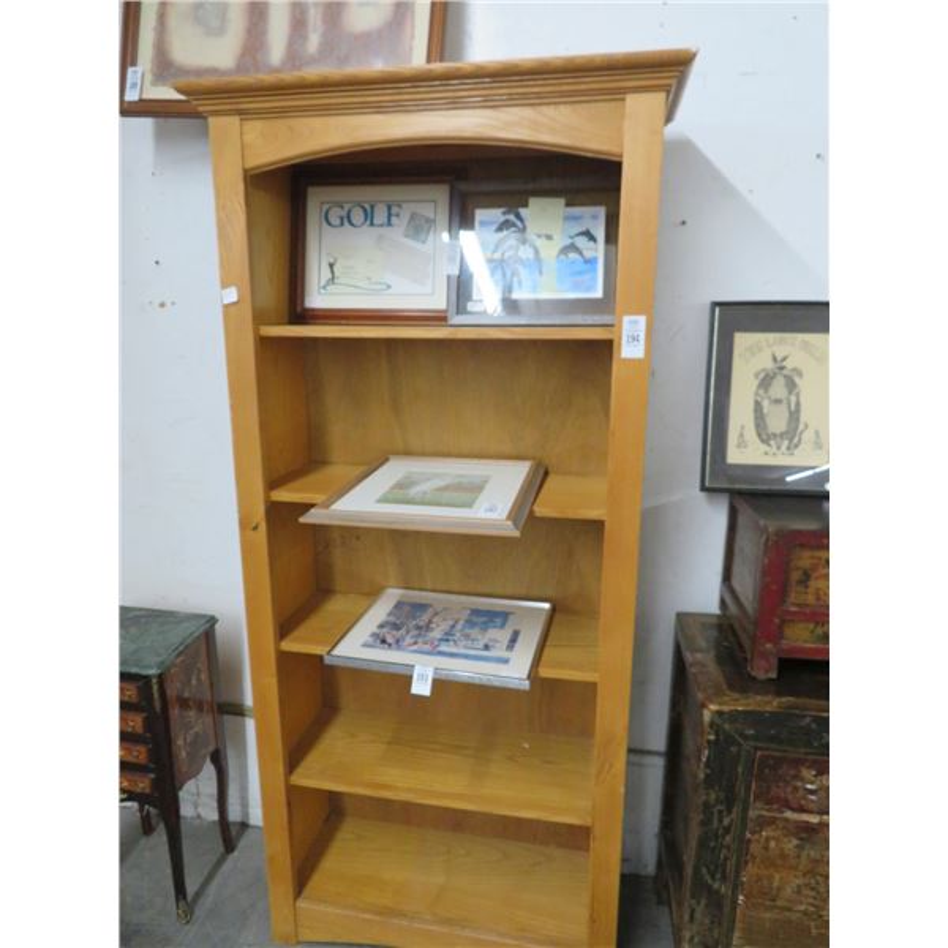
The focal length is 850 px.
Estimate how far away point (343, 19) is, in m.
1.693
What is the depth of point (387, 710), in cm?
205.5
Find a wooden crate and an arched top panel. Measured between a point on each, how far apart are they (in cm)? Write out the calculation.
Wooden crate: pixel (778, 580), depth ≈ 156.6 cm
Arched top panel: pixel (438, 131), depth ≈ 146.9 cm
Offset in the image plane ≈ 100.8 cm
Depth offset = 156.6 - 146.9 = 9.7 cm
Distance = √(offset in the image plane² + depth offset²) = √(100.8² + 9.7²) = 101.3 cm
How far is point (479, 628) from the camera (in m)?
1.797
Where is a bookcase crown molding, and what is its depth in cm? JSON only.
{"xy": [446, 87], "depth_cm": 143.3}
